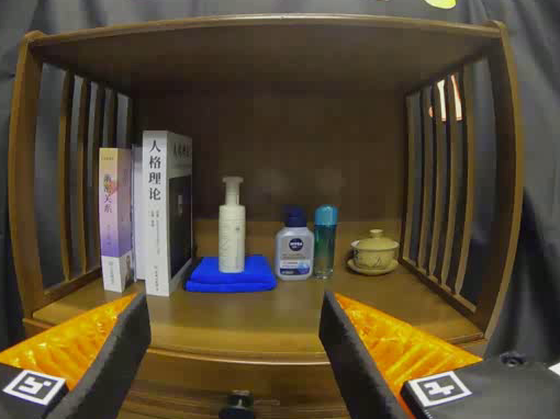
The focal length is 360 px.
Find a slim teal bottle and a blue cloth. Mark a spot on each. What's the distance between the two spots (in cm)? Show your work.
Slim teal bottle: pixel (326, 215), depth ≈ 55.0 cm
Blue cloth: pixel (253, 278), depth ≈ 50.7 cm
Offset across the image ≈ 15.4 cm
Depth offset = 55.0 − 50.7 = 4.3 cm
Total distance = √(offset across the image² + depth offset²) = √(15.4² + 4.3²) = 16.0 cm
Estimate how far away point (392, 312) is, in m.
0.400
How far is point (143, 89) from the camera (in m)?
0.616
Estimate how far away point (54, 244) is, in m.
0.881
